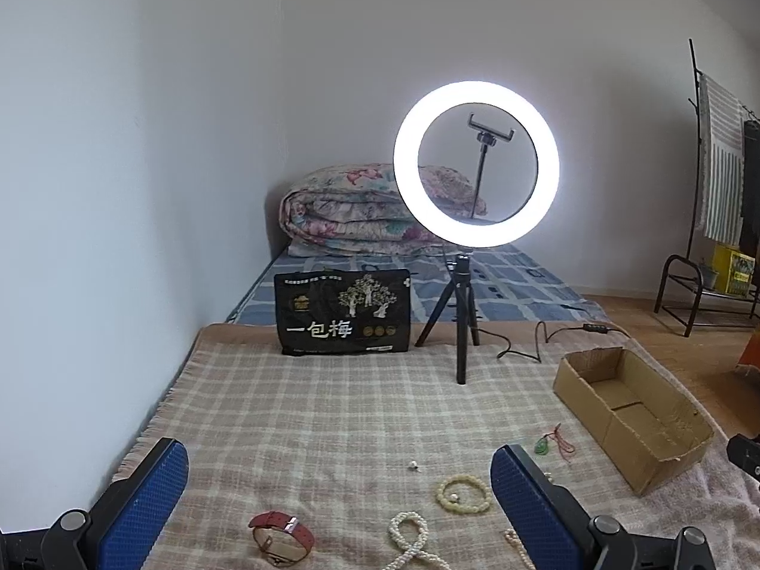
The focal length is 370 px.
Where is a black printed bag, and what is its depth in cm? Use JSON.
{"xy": [342, 312], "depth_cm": 62.5}
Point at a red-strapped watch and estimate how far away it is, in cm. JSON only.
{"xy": [282, 539], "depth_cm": 30.0}
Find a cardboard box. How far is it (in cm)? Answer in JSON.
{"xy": [634, 417], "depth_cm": 42.4}
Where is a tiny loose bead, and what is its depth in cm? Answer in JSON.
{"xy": [414, 466], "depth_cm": 40.8}
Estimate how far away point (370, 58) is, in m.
1.311
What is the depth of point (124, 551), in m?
0.066
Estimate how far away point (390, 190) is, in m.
1.150
